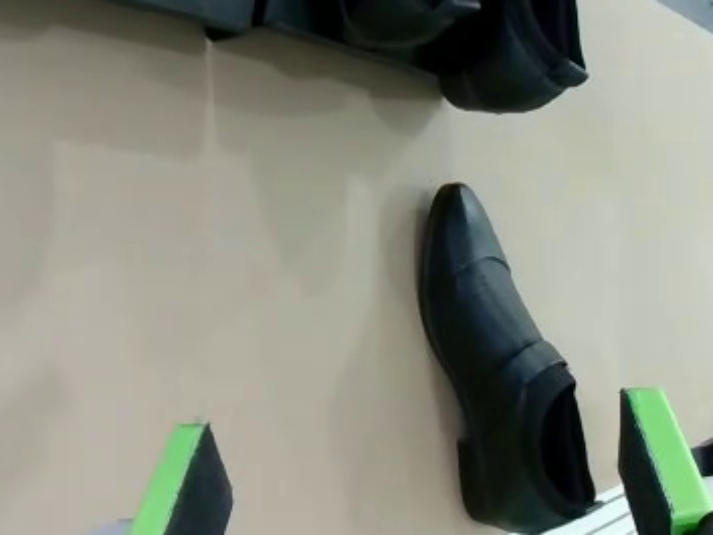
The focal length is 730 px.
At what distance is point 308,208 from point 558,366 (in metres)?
0.207

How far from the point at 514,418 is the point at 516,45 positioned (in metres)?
0.252

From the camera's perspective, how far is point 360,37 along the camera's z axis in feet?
1.418

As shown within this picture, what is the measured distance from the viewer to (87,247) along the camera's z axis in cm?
40.0

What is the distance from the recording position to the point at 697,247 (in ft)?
2.876

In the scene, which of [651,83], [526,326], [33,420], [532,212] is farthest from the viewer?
[651,83]

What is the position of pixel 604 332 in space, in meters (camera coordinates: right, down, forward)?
(0.249, 0.067, 0.709)

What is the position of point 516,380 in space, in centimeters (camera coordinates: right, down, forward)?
(11.0, 8.0, 50.0)

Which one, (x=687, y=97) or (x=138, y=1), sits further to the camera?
(x=687, y=97)

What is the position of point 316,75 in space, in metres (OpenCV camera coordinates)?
(-0.030, -0.139, 0.520)

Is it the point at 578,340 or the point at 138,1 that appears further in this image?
the point at 578,340

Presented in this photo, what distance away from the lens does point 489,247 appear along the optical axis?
551 millimetres

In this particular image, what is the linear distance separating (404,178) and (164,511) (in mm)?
464

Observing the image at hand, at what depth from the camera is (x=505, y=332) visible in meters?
0.518

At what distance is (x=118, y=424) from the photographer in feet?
1.302

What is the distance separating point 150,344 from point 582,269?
17.53 inches

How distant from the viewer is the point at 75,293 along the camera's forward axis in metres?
0.392

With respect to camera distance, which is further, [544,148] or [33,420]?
[544,148]

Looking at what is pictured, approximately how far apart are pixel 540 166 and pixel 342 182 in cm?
24.4

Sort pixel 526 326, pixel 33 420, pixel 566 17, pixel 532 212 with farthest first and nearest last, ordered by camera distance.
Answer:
pixel 532 212 → pixel 526 326 → pixel 566 17 → pixel 33 420

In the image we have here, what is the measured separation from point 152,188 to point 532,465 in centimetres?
31.1

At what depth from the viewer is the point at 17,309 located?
37.0cm

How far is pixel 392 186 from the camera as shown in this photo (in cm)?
55.6
